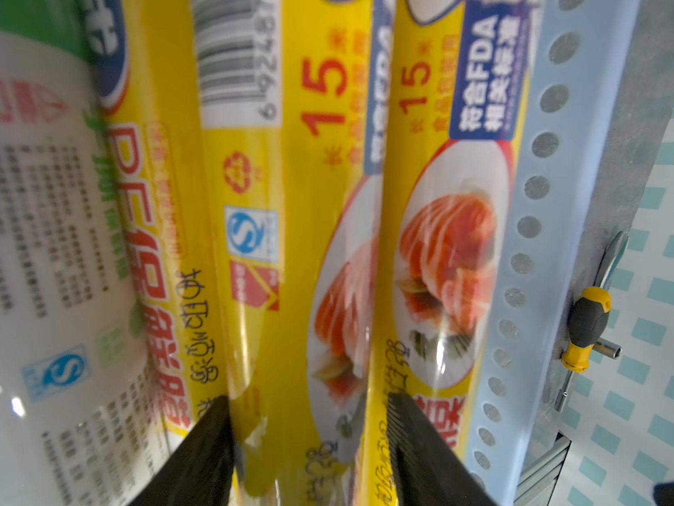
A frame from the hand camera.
<question>How far is the yellow roll @ (295, 267) from my fingertips, in centimeters? Just the number.</question>
<answer>6.1</answer>
